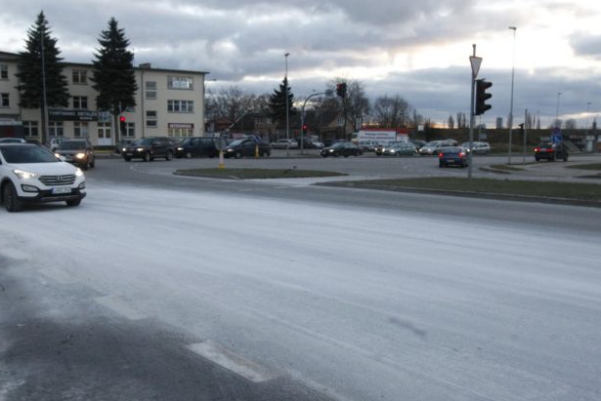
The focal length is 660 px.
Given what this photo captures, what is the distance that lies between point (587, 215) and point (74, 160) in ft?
87.9

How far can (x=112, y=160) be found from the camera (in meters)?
49.6

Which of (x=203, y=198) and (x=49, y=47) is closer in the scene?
(x=203, y=198)

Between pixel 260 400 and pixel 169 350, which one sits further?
pixel 169 350

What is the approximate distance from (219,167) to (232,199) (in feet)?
54.1

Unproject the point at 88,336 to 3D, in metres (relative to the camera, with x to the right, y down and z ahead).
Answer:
(-1.82, 1.17, 5.58)

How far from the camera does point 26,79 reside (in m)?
73.5

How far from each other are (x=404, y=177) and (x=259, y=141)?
33740mm

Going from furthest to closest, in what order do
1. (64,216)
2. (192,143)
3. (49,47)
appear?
1. (49,47)
2. (192,143)
3. (64,216)

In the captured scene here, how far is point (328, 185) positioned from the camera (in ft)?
78.4

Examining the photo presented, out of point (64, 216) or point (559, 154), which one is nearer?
point (64, 216)

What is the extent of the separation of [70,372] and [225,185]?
19.1 metres

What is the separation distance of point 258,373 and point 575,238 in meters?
8.45

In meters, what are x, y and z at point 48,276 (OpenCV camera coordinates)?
(-3.10, 0.94, 8.02)

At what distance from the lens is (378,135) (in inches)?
3115

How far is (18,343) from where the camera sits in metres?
5.43

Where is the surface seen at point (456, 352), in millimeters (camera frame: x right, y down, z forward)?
(1216, 1187, 5129)

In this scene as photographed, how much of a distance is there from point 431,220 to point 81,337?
9.42 metres

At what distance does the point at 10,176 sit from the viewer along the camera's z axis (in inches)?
584

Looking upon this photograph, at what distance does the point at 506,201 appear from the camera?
18.8m

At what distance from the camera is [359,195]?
1997 centimetres

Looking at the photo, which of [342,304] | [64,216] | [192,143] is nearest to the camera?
[342,304]

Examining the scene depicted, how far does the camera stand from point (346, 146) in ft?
212
